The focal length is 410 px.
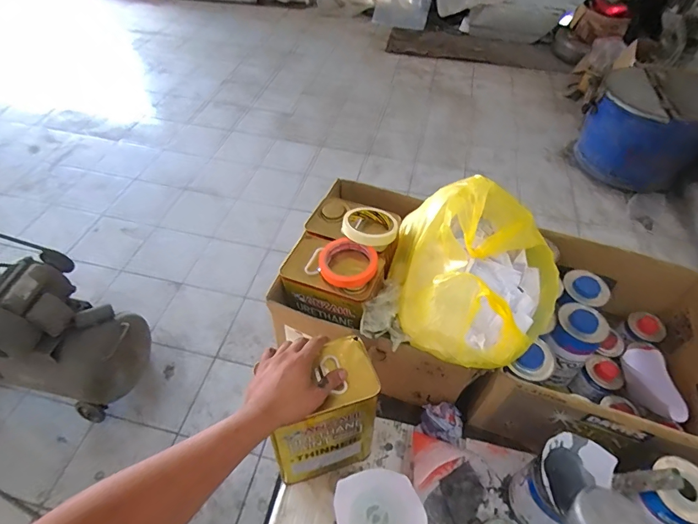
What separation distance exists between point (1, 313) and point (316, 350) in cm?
92.0

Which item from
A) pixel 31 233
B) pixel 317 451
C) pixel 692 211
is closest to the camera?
pixel 317 451

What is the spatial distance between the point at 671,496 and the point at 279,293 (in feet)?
2.17

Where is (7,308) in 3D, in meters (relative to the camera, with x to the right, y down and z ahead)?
(-0.854, 0.116, 1.036)

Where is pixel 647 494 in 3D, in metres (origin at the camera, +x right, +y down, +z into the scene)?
(0.418, 0.325, 0.581)

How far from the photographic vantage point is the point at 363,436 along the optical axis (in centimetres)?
68.0

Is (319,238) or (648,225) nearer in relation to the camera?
(319,238)

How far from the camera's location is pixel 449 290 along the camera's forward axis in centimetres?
60.5

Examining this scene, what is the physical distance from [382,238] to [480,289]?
218mm

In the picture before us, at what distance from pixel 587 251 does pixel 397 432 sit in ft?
1.89

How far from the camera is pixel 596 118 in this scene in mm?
2426

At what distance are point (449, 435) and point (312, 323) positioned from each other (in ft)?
1.05

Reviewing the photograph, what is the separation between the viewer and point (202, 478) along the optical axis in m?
0.42

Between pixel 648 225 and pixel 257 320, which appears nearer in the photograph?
pixel 257 320

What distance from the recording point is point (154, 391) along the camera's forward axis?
1528mm

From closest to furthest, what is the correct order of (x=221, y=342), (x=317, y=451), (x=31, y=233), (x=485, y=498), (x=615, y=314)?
1. (x=317, y=451)
2. (x=485, y=498)
3. (x=615, y=314)
4. (x=221, y=342)
5. (x=31, y=233)

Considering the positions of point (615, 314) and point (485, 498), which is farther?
point (615, 314)

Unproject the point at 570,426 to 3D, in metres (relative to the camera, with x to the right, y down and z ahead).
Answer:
(0.364, 0.270, 0.682)

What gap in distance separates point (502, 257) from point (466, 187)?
0.436ft

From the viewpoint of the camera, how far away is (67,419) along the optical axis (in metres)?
1.42

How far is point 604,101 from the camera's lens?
2364mm

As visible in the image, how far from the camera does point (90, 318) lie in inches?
47.42

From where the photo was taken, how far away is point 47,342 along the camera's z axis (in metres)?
1.13
